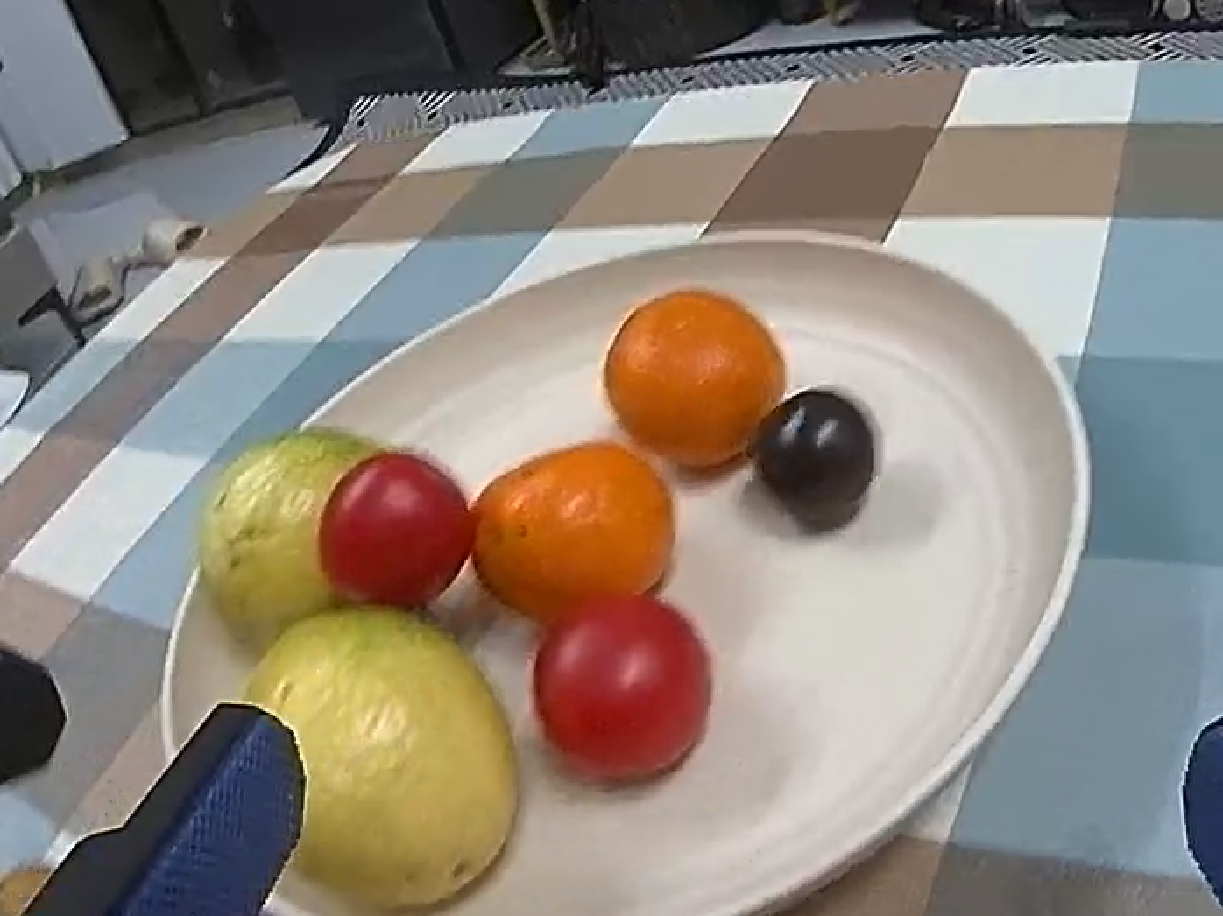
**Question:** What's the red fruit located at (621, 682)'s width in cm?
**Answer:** About 3.1cm across.

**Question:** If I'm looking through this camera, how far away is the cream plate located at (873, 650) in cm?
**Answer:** I'd estimate 20.4cm.

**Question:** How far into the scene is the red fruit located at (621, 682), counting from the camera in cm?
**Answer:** I'd say 18.2cm.

